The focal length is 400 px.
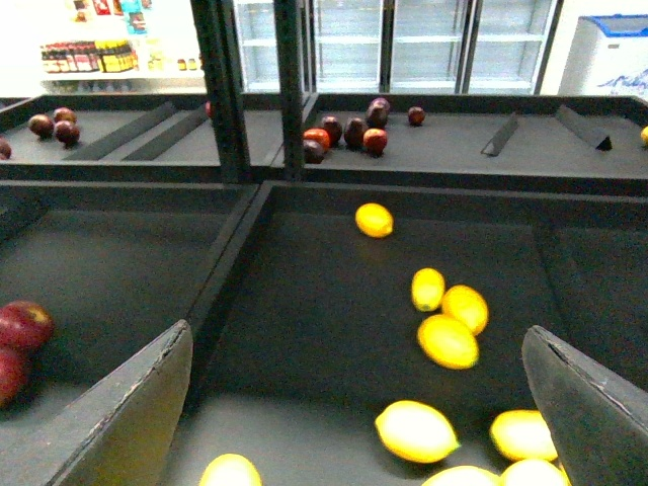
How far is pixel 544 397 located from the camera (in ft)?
0.30

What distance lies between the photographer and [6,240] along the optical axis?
3.041 feet

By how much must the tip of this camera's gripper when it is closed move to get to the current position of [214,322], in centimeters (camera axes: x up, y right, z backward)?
(-9.6, -18.3, -54.1)

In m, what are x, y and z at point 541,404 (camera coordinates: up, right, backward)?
(-0.036, 0.050, -0.093)

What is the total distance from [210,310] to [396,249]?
0.41 m

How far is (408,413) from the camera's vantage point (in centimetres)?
47.3

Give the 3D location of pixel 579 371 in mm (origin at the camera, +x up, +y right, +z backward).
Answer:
(-25, 52, -81)

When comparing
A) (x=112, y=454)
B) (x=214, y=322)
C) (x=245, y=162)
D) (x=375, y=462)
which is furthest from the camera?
(x=245, y=162)

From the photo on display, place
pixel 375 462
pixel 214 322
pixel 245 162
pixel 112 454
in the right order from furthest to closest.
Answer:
pixel 245 162, pixel 214 322, pixel 375 462, pixel 112 454

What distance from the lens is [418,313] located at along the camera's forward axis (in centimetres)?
69.5

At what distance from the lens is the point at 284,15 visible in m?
0.81

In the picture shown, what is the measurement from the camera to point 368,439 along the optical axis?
19.92 inches

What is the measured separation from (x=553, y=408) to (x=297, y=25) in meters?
0.89

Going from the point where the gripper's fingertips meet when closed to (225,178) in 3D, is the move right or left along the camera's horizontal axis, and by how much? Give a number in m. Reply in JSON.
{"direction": "left", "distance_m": 0.242}

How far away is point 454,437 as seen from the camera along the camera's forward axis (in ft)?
1.53

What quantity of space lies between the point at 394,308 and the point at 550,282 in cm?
30.4

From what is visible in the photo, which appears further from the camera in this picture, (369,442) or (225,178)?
(225,178)

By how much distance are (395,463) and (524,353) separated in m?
0.44

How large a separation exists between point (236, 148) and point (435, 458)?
73.2 centimetres

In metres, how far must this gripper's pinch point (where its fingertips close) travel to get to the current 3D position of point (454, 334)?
0.53

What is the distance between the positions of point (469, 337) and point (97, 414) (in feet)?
1.92

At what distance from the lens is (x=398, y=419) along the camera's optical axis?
470 millimetres

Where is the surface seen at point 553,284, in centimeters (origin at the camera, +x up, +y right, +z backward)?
(-6.6, 42.1, -73.6)

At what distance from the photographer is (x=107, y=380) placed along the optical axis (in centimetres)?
7.6

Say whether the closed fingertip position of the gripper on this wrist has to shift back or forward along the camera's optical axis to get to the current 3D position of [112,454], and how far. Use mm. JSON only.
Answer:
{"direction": "back", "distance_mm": 32}

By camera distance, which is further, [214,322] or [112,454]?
[214,322]

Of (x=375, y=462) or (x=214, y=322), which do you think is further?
(x=214, y=322)
